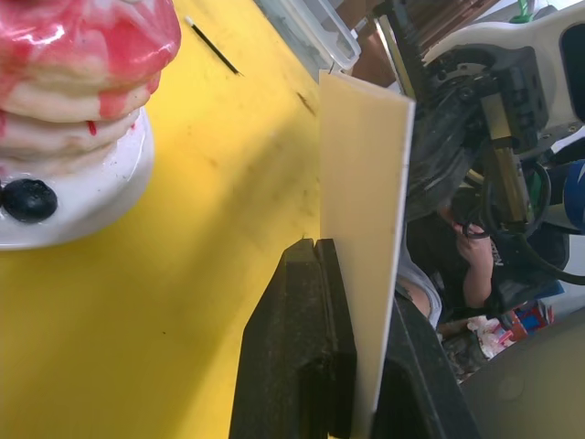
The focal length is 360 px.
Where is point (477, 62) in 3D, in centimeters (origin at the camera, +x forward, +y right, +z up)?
(13.8, 7.2, 5.9)

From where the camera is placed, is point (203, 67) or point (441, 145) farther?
point (203, 67)

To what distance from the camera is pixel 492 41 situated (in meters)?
0.141

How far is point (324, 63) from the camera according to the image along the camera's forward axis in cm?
51.0

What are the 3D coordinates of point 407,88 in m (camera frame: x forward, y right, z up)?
(0.140, 0.045, 0.049)

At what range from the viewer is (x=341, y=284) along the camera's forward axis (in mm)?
67

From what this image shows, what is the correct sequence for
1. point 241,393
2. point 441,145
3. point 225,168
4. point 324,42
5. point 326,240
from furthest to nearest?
1. point 324,42
2. point 225,168
3. point 441,145
4. point 326,240
5. point 241,393

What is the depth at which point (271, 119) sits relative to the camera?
0.273 m

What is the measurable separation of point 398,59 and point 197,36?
170 mm

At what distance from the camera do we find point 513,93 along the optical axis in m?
0.133

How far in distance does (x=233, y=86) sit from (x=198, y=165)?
0.326 ft

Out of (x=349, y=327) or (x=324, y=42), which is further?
(x=324, y=42)

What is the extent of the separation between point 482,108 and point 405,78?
3.1 cm

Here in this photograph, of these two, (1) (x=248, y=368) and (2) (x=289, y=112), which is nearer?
(1) (x=248, y=368)

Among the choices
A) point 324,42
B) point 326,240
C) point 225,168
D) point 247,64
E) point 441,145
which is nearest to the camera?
point 326,240

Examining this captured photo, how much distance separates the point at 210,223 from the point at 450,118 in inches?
4.26

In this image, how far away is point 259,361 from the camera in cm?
5.7

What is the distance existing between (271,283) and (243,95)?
21.2cm

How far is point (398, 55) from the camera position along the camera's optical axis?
0.145 meters

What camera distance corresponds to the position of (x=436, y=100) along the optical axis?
13.1 centimetres

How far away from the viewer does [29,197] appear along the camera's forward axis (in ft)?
0.327

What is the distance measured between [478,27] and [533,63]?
0.027 m

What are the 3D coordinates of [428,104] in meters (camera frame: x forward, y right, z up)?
(0.130, 0.050, 0.040)
